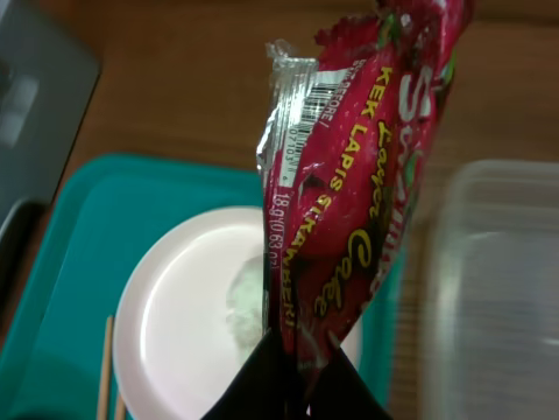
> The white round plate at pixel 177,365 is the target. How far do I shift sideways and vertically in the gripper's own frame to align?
left 9.3 cm and down 15.8 cm
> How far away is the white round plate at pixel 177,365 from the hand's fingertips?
roughly 23.0 cm
